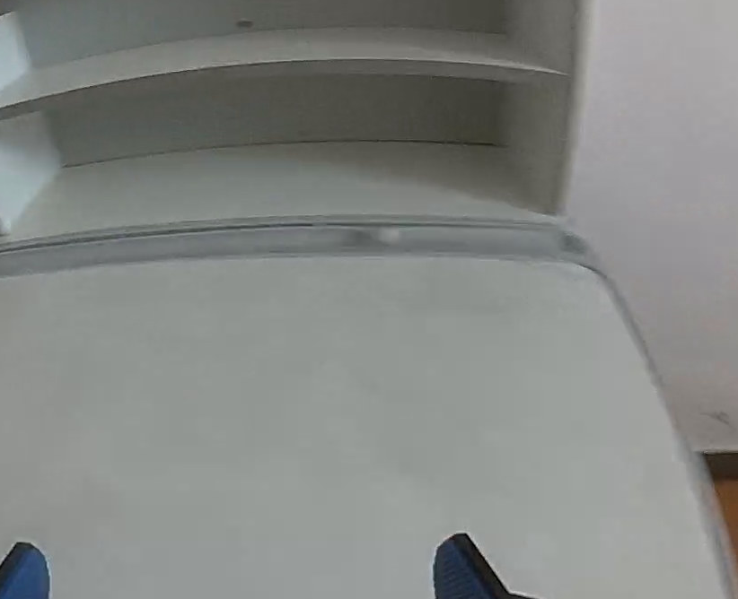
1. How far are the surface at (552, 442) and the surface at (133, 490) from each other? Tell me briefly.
roughly 20.9 cm
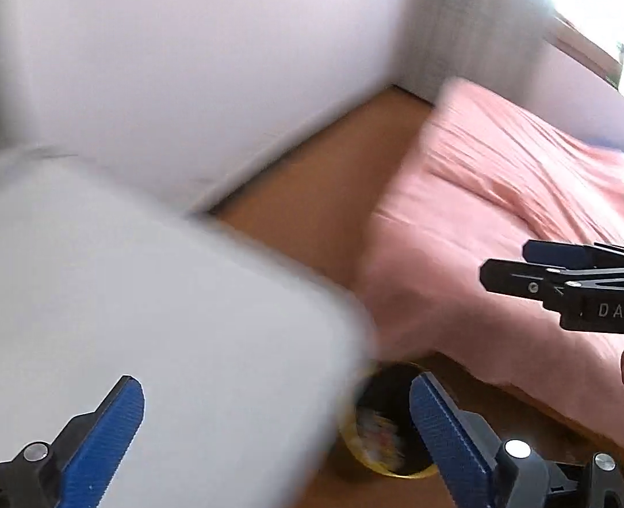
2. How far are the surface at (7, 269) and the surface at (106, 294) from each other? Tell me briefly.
roughly 10.1 cm
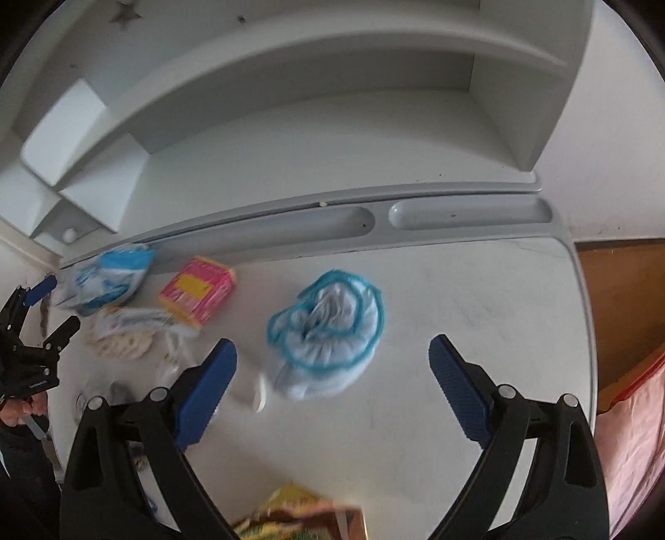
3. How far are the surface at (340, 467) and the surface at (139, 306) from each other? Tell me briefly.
roughly 23.3 cm
